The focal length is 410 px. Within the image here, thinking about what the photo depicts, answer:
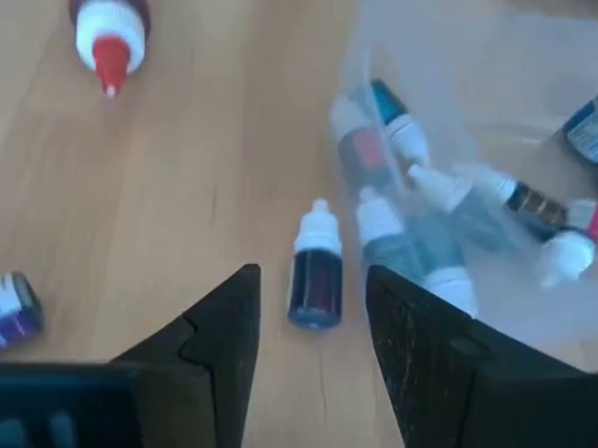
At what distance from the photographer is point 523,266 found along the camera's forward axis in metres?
0.170

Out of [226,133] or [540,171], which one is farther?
[540,171]

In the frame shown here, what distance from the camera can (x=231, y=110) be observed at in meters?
0.189

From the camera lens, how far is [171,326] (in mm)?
69

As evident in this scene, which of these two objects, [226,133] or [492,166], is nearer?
[226,133]

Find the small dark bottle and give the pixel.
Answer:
(314, 266)

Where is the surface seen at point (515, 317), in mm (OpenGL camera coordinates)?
(87, -38, -167)

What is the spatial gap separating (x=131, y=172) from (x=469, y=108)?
0.609 feet

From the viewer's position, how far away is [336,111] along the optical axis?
189mm

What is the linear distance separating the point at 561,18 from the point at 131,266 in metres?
0.369

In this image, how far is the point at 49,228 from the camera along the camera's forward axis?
0.137m

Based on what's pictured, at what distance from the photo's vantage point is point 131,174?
15.7cm

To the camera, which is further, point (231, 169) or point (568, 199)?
point (568, 199)

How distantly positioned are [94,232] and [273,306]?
0.230 ft

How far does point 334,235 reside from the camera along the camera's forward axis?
150 mm

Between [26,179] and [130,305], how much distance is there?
2.55 inches

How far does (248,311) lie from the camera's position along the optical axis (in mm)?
81

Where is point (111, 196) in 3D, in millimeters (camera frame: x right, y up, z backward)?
(-72, 11, -150)
